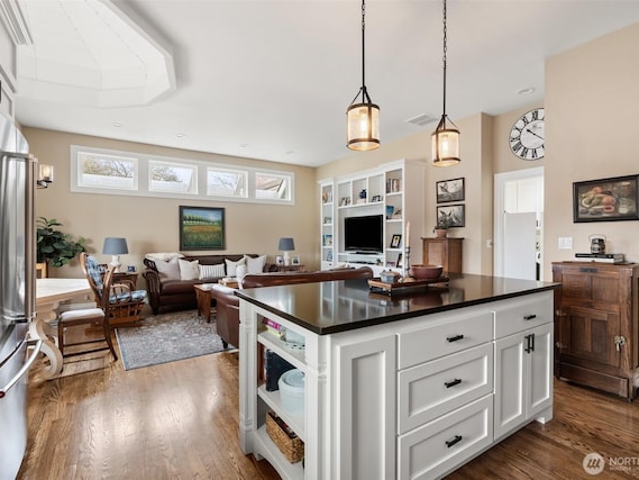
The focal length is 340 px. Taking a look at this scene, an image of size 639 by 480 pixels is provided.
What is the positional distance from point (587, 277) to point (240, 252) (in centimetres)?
591

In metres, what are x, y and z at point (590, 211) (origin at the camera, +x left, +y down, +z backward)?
(-2.36, -0.24, -2.89)

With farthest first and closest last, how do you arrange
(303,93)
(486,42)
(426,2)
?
1. (303,93)
2. (486,42)
3. (426,2)

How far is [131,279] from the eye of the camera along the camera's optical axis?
563cm

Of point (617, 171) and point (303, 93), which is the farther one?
point (303, 93)

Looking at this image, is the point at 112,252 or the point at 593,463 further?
the point at 112,252

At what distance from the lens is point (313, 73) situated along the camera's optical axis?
11.4 feet

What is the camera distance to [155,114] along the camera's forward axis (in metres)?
4.63

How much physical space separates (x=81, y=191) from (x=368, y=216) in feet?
16.0

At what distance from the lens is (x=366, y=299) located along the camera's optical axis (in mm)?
1738

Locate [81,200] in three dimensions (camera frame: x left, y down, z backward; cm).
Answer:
(394, -65, -569)

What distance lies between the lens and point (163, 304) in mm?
5536

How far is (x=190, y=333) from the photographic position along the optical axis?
441cm

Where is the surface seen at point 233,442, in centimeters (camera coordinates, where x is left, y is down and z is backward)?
(52, 122, -205)

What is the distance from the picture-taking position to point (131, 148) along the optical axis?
6.09 m

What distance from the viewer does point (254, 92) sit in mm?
3930

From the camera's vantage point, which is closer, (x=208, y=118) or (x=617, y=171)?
(x=617, y=171)

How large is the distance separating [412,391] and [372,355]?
1.01ft

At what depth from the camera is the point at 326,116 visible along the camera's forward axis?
4.72 m

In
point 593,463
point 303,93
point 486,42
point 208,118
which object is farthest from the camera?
point 208,118

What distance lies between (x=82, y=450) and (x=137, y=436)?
280mm

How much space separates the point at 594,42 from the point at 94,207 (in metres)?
6.93

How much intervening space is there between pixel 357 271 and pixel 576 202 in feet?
7.01
